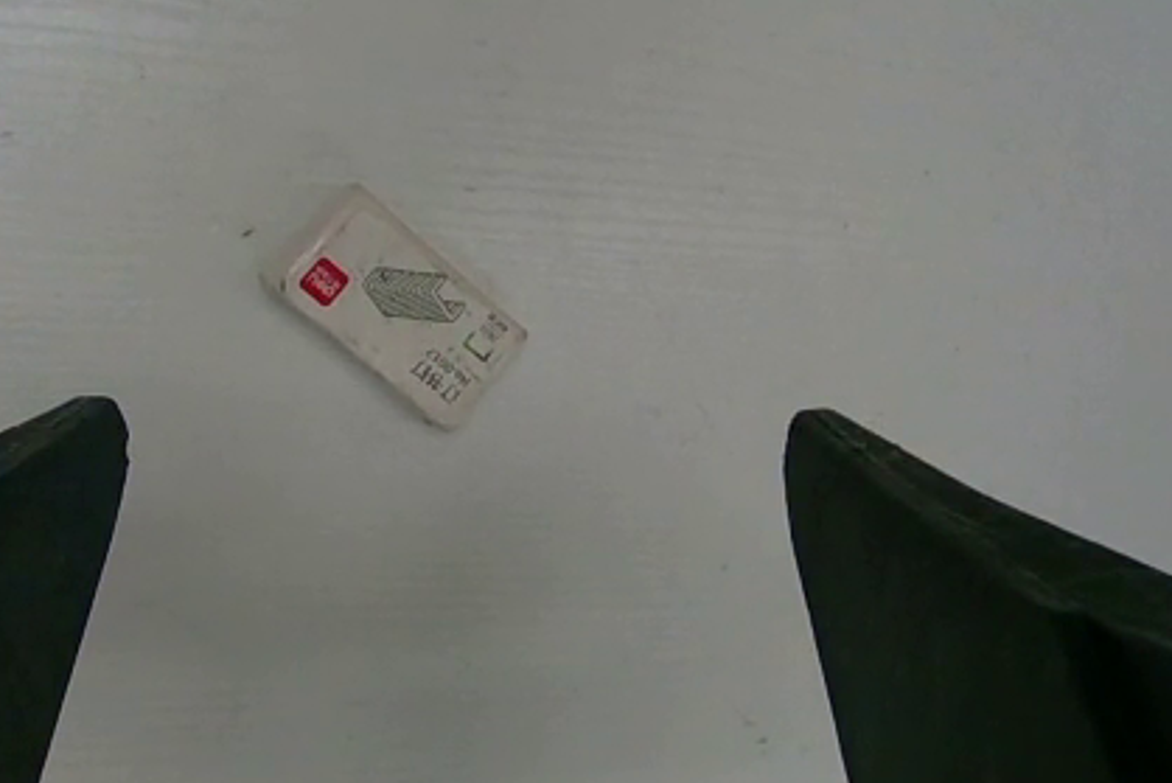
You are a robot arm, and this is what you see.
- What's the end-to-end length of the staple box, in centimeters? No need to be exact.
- Roughly 5 centimetres
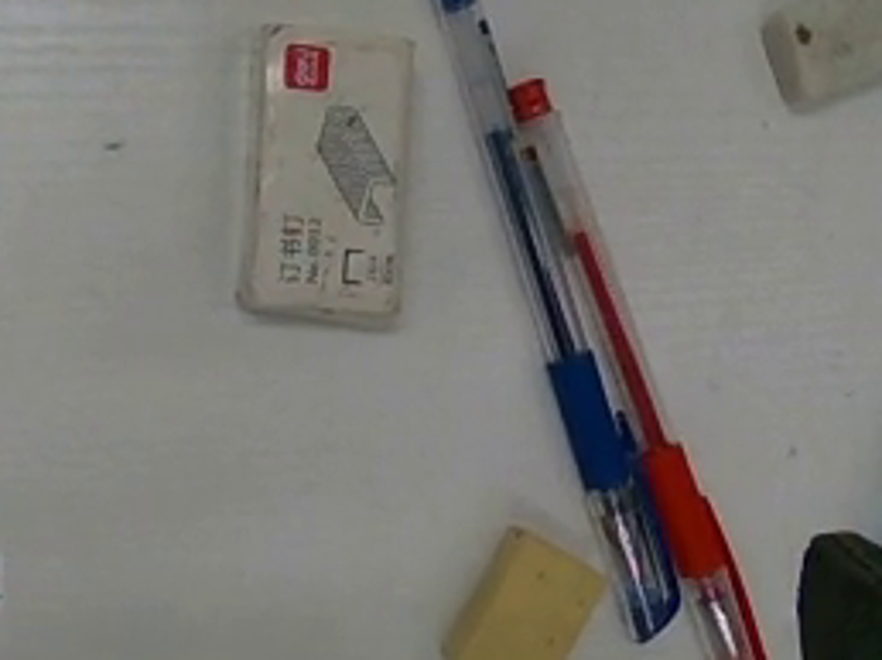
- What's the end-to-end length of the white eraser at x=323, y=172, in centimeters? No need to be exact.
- Roughly 5 centimetres
